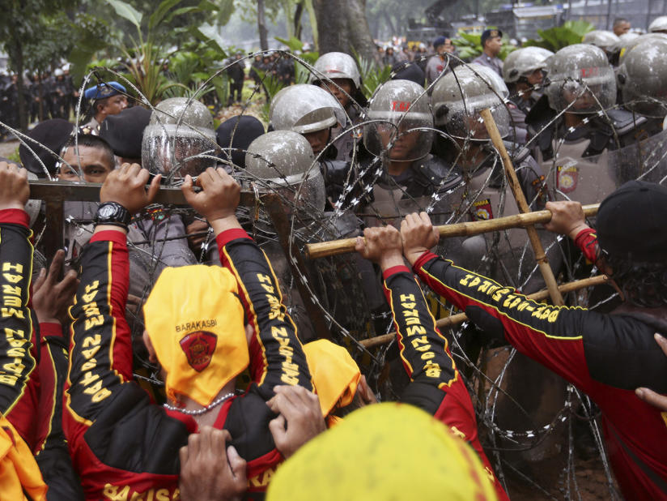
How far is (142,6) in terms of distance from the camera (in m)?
26.0

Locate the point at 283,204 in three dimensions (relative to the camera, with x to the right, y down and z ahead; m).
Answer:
(-0.20, -0.18, 2.22)

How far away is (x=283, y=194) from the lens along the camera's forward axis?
8.02ft

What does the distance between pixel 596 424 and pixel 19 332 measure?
97.2 inches

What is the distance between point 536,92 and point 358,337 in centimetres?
394

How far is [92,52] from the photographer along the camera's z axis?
39.0 ft

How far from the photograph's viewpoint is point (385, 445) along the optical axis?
779 millimetres

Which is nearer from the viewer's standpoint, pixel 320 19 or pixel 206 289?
pixel 206 289

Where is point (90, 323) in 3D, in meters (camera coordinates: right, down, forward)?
(-0.73, 0.22, 1.65)

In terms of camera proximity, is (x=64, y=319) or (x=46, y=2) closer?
(x=64, y=319)

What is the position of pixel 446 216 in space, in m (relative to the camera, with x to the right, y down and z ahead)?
(0.61, -0.18, 3.04)

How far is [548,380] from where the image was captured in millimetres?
3383

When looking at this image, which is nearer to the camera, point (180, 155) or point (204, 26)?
point (180, 155)

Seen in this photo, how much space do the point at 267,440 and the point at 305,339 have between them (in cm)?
104

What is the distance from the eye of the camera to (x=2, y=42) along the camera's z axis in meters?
11.6

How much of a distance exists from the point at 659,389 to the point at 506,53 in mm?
11872

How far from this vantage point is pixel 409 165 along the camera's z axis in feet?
10.8

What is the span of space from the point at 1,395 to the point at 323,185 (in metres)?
1.60

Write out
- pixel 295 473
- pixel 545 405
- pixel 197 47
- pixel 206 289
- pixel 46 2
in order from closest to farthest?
pixel 295 473
pixel 206 289
pixel 545 405
pixel 46 2
pixel 197 47

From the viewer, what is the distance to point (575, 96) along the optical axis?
161 inches

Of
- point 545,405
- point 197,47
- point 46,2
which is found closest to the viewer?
point 545,405

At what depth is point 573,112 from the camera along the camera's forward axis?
388 cm

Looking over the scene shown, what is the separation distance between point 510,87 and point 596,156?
10.3 feet
